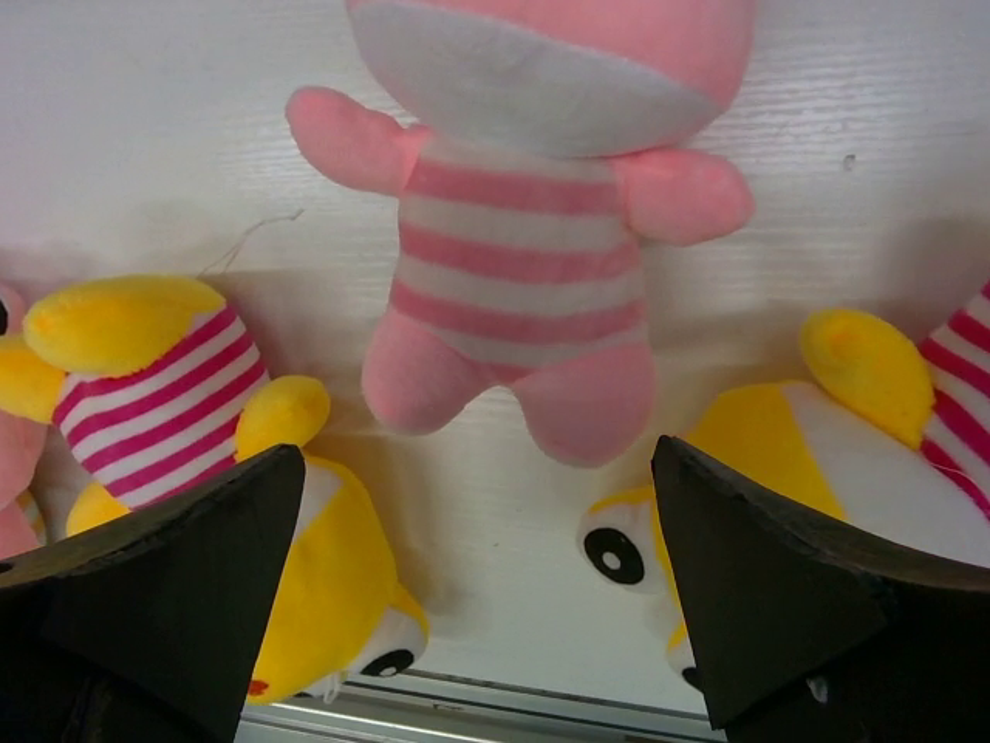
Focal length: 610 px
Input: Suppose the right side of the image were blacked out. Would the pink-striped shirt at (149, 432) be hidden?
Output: No
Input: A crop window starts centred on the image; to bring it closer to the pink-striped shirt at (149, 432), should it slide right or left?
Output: Left
